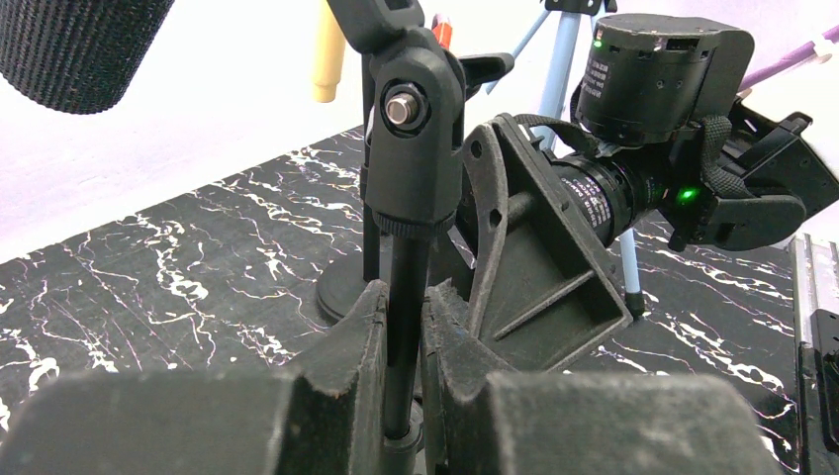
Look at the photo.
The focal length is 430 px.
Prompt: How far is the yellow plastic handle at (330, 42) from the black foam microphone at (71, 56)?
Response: The actual distance between the yellow plastic handle at (330, 42) and the black foam microphone at (71, 56) is close to 30.3 centimeters.

